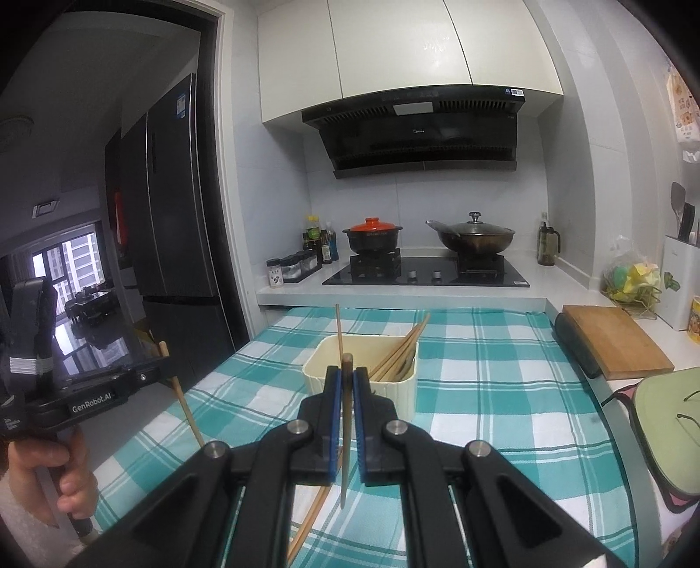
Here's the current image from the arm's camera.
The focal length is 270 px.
<question>Grasp planning: width of the red-lidded pot? Answer in centimeters. Return JSON.</question>
<answer>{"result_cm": 19.8}</answer>
<question>What is the distance between the camera and the fridge at column 178, row 285? Answer in centimeters. Return JSON.</question>
<answer>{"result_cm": 111.5}</answer>
<question>How far is the red-lidded pot from me, looking through this camera? Answer in centimeters. Return JSON.</question>
<answer>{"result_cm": 101.2}</answer>
